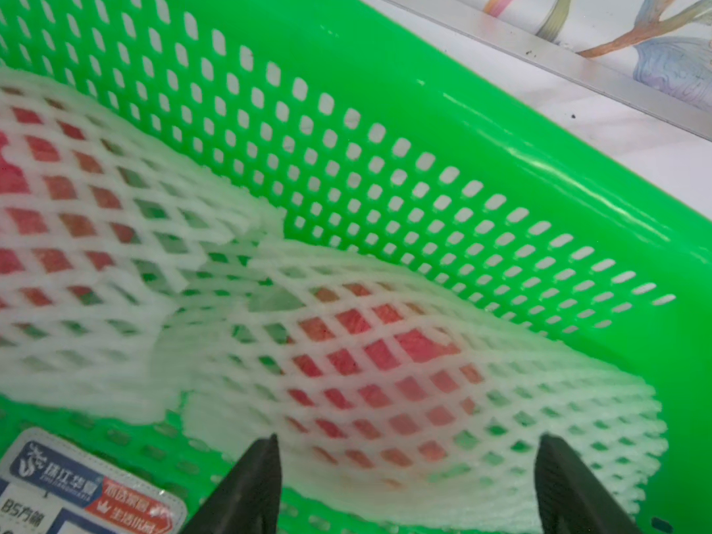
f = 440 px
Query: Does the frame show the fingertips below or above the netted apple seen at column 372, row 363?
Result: below
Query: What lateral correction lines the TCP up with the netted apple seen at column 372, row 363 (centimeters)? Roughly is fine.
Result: left by 1
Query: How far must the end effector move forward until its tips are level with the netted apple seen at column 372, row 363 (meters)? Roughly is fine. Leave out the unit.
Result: 0.02
